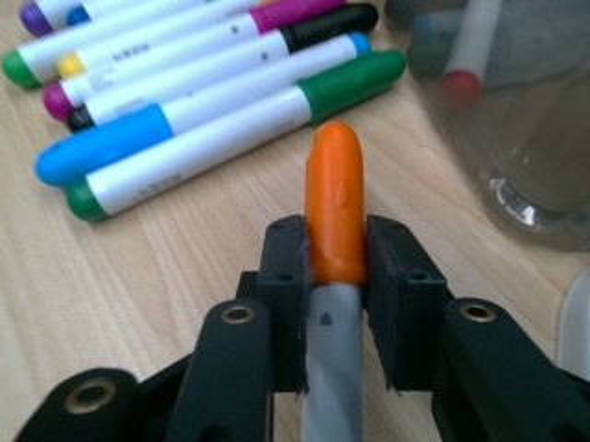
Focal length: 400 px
What's the as-the-crow-flies distance from point x=340, y=59 to the orange marker near x=334, y=197? (in centimeters) Reply in plain English. Roughly 8.4 centimetres in a straight line.
Would you say point x=2, y=162 is behind the orange marker near x=334, y=197, depth-wise, from the camera's view? Yep
Point x=299, y=348 — depth? (in centimeters) Reply in plain English. The camera is 7.3 centimetres from point x=299, y=348.
Of point x=35, y=124 and point x=498, y=98, which lies nearer to the camera? Reply in plain English. Going with point x=498, y=98.
Let me check the distance from point x=2, y=162 to point x=35, y=124. (in centimeters) Reply in plain English. They're about 2.1 centimetres apart.
How far is point x=176, y=273 from where the picture was taken? (in centimeters) Reply in plain English. That's 13.0 centimetres.
Any idea how far point x=498, y=98 is from point x=176, y=273? (in centimeters) Reply in plain English. Somewhere around 11.1 centimetres.
